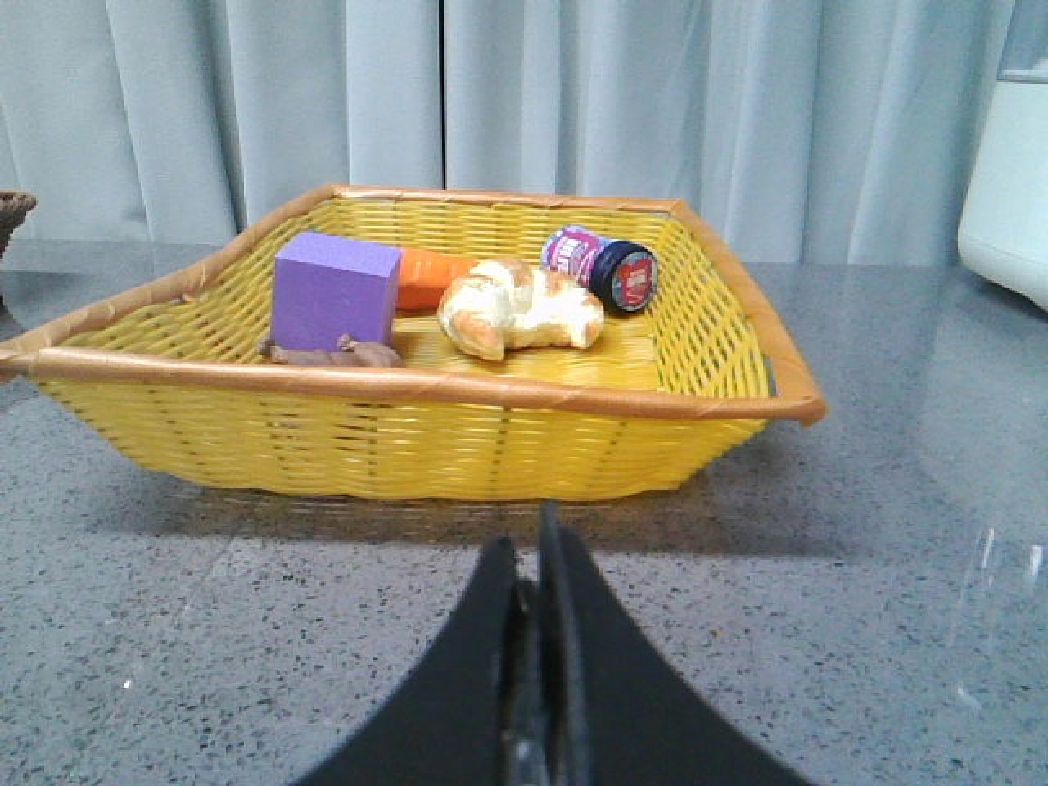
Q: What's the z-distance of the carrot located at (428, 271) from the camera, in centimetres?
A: Approx. 53.2 cm.
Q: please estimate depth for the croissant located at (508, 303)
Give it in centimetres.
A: Approx. 47.2 cm.
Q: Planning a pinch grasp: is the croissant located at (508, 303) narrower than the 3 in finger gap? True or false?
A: True.
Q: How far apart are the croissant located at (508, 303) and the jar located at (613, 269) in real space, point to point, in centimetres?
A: Approx. 9.0 cm.
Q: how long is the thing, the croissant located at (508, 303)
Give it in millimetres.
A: Approx. 95 mm.
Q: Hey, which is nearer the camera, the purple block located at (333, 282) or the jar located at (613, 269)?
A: The purple block.
